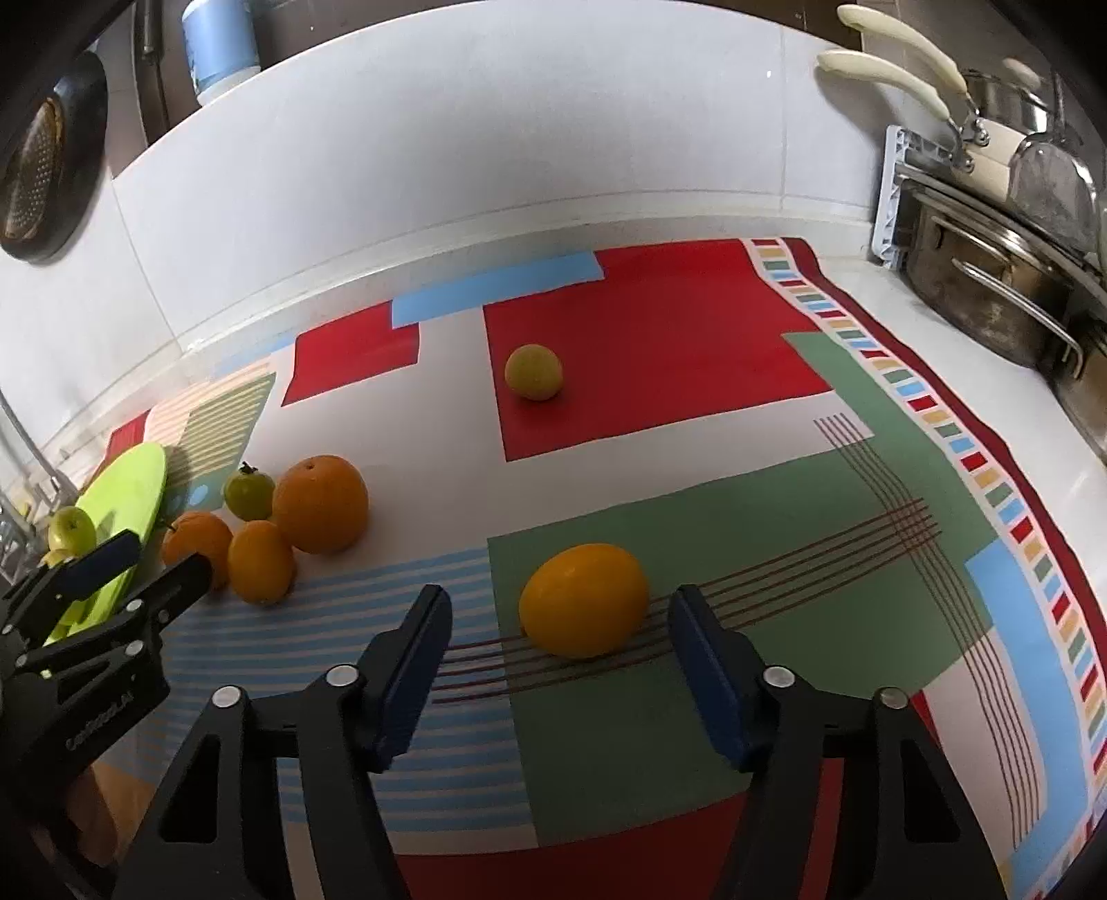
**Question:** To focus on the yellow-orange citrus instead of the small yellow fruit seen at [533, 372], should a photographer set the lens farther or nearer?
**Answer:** nearer

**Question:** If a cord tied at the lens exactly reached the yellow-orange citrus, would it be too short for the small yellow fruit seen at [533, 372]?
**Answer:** yes

